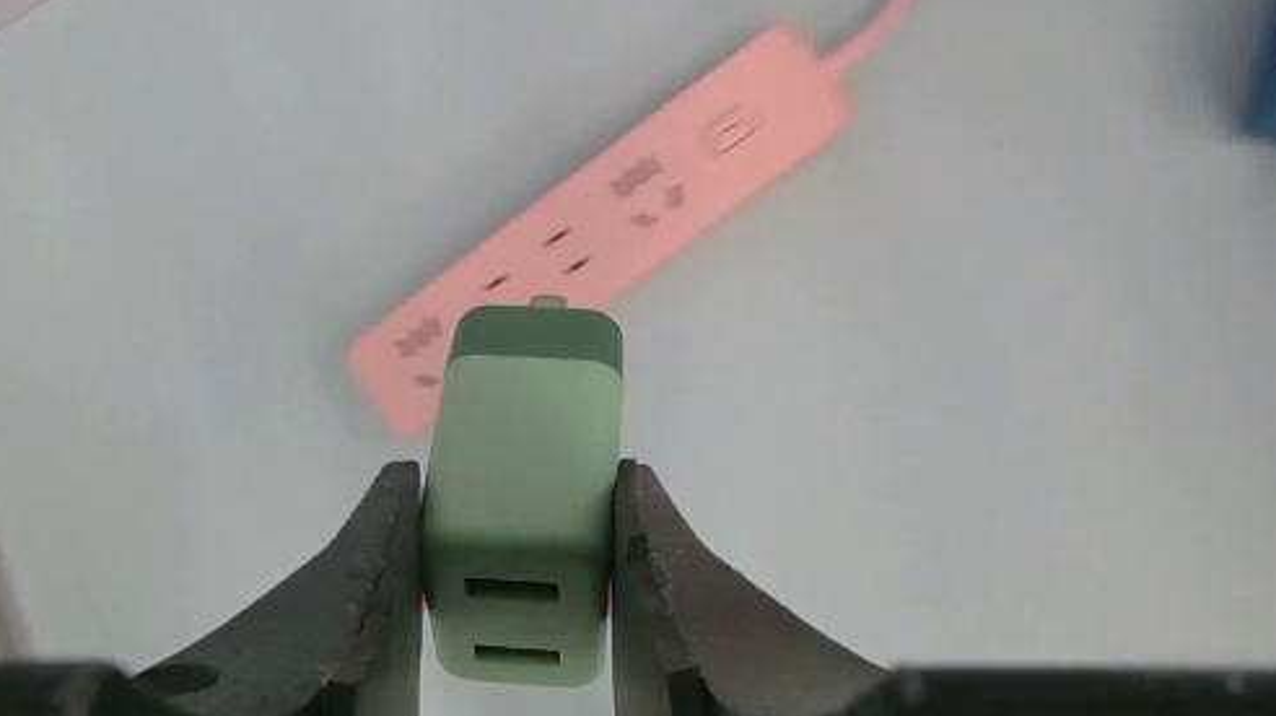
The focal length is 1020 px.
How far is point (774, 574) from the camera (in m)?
0.369
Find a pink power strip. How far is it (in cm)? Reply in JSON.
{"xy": [766, 110], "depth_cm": 35.5}
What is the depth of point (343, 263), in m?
0.412
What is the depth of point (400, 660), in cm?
9.3
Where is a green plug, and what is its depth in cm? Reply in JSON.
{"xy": [522, 460], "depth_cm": 13.0}
